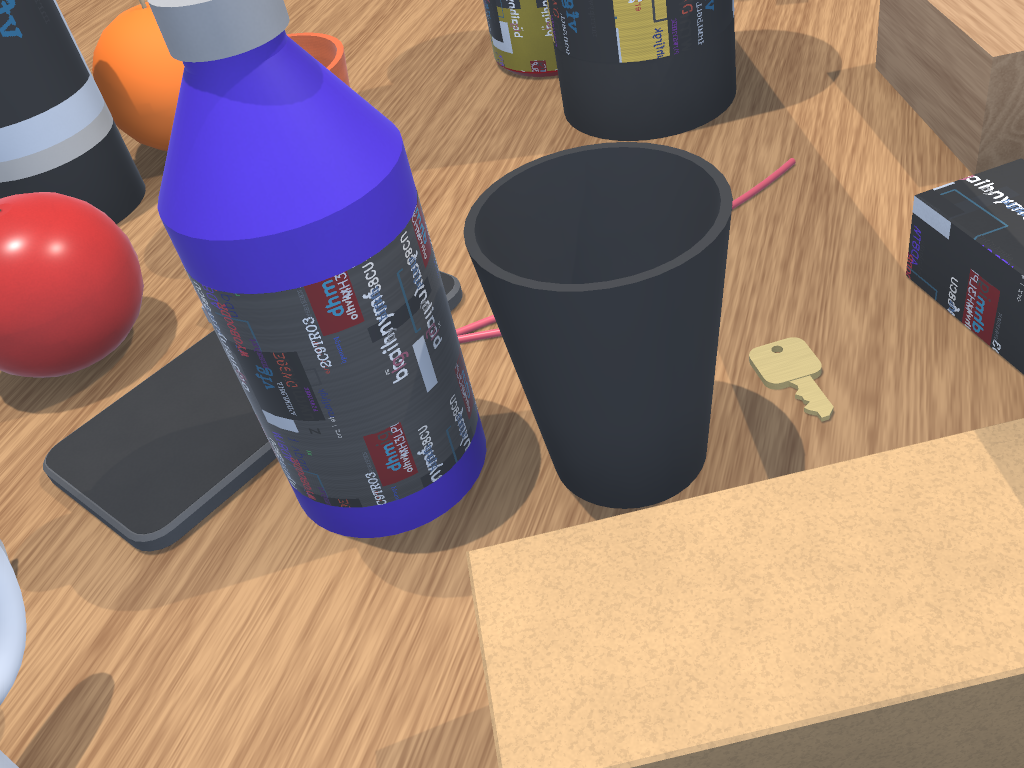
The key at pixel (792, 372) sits 0.33 m from the camera.
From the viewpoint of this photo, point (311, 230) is 0.24 m away.
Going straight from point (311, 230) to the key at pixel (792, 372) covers 0.17 m.
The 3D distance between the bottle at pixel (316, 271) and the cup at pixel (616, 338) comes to 0.08 m.
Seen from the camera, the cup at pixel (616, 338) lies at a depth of 0.25 m.
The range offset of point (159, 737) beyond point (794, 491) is 0.05 m.
